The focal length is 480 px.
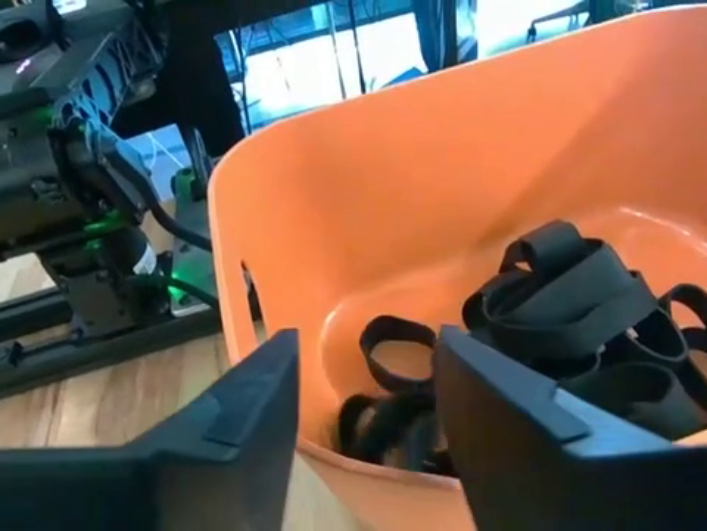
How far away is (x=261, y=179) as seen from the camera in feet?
0.72

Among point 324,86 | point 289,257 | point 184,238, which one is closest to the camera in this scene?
point 289,257

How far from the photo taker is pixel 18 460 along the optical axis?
0.109 feet

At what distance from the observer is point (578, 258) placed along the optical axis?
0.21 m

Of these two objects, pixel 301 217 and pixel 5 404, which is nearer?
pixel 301 217

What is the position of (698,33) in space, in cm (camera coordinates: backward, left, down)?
(-24.8, -17.3, -11.6)

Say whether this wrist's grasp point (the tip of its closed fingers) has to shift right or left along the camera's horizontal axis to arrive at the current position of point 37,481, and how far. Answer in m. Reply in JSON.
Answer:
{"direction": "left", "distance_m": 0.027}

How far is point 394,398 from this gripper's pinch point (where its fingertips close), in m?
0.12

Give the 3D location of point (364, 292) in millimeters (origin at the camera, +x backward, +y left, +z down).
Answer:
(-290, -6, 16)

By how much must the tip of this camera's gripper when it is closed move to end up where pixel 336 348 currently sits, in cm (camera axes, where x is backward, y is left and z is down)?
(-15.8, 1.4, 2.8)

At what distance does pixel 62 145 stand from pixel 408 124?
16.6 cm

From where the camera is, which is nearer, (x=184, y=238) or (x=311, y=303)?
(x=311, y=303)

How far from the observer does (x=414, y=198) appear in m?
0.27

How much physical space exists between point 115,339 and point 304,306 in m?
0.12

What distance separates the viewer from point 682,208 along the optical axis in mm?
292

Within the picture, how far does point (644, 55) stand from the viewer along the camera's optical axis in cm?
25.9

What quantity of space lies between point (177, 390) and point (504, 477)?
0.23 m

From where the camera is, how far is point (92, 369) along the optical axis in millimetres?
288

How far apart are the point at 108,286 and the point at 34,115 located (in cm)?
9.4

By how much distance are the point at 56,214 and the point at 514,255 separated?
0.23 meters

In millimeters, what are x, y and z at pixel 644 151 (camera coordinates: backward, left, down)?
(-286, -169, -67)

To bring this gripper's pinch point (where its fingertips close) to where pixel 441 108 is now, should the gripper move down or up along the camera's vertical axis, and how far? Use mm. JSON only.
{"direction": "up", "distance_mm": 99}

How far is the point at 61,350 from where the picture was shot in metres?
0.28

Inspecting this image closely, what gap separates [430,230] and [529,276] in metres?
0.08

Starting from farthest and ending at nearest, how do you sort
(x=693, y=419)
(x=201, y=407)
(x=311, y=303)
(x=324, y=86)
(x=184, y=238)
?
(x=324, y=86)
(x=184, y=238)
(x=311, y=303)
(x=693, y=419)
(x=201, y=407)

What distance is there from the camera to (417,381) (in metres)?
0.24
